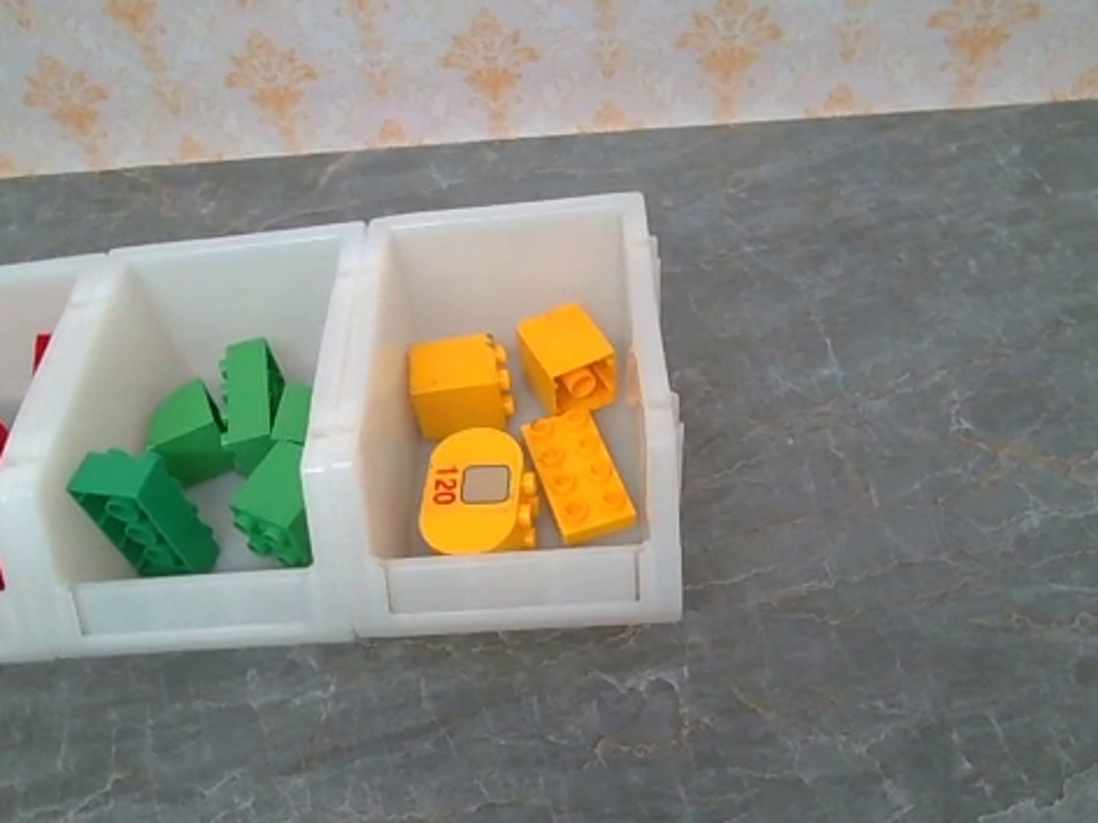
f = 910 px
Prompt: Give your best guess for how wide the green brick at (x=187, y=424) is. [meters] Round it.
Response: about 0.03 meters

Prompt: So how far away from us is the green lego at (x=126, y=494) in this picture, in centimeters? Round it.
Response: about 34 centimeters

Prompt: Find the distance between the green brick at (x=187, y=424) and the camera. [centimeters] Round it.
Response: about 40 centimeters

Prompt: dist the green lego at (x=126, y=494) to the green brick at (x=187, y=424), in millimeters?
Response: about 71 millimeters

